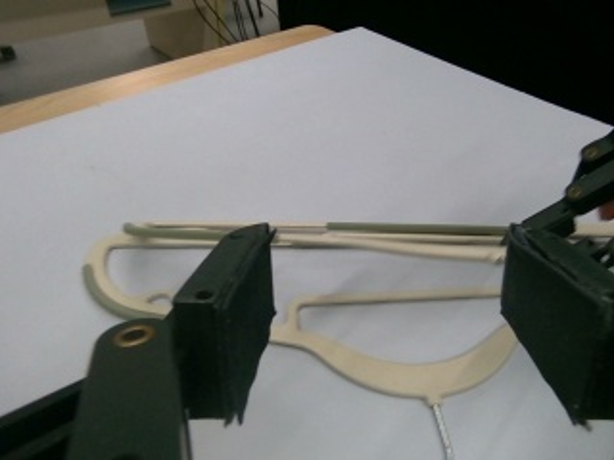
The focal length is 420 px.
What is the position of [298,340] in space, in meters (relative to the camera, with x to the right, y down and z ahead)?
(-0.004, 0.064, 0.243)

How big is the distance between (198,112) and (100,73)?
1639 millimetres

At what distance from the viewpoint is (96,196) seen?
336 mm

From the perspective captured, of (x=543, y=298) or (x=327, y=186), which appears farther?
(x=327, y=186)

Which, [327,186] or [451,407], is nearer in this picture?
[451,407]

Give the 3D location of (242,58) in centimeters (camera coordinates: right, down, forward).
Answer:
(-8.5, -23.2, 57.2)

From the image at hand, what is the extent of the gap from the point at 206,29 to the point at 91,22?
1.405ft

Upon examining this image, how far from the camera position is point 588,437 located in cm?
20.5

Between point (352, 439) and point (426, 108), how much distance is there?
1.188ft

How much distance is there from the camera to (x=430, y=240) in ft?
0.995

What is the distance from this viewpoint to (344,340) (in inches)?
9.73

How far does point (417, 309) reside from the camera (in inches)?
10.34

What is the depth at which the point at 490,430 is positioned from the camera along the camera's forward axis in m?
0.208

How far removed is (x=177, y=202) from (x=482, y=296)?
23.6 cm

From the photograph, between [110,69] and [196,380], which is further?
[110,69]

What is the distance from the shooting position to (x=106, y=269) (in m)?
0.285

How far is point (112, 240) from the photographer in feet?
0.984

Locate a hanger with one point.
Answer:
(390, 368)
